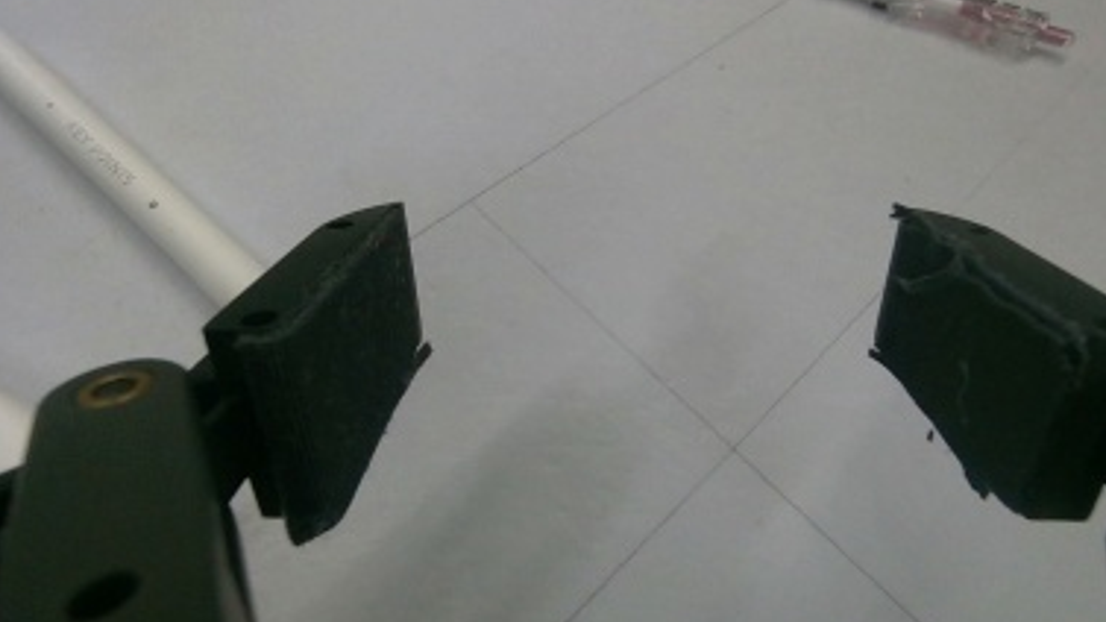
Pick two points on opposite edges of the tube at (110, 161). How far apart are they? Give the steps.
Actual size ≈ 1.3 cm
Opposite edges: (93, 180), (129, 142)
Apparent size = √((129 - 93)² + (180 - 142)²) = 52 px
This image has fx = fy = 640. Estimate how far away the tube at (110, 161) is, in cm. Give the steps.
Distance from the camera = focal length × actual size / apparent size = 640 × 1.3 / 52 = 16.0 cm
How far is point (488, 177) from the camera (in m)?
0.175
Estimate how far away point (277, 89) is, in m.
0.186
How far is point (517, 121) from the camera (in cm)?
18.6
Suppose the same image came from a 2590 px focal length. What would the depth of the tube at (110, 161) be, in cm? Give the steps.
Distance from the camera = focal length × actual size / apparent size = 2590 × 1.3 / 52 = 64.8 cm
